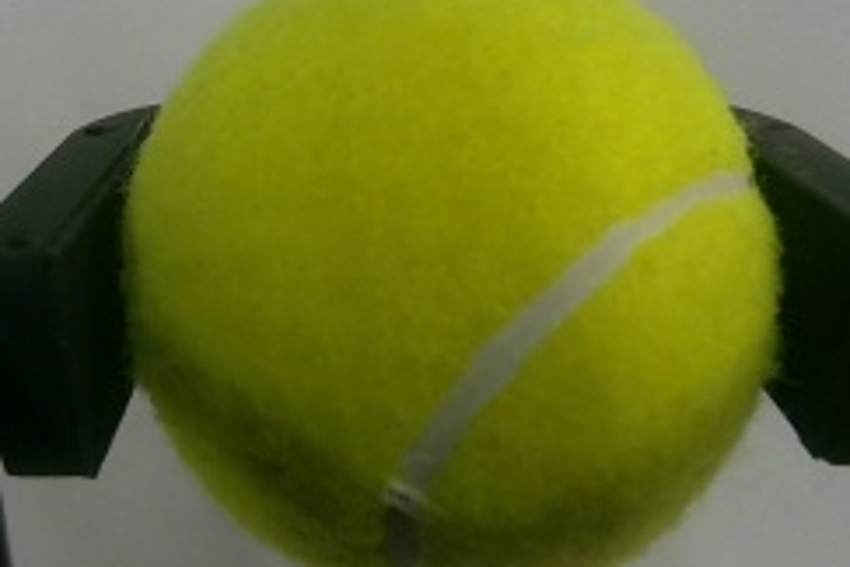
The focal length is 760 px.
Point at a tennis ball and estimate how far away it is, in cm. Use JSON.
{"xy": [449, 281], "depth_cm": 6.3}
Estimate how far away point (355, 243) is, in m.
0.07
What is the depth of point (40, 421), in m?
0.08
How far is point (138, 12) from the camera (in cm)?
16.5
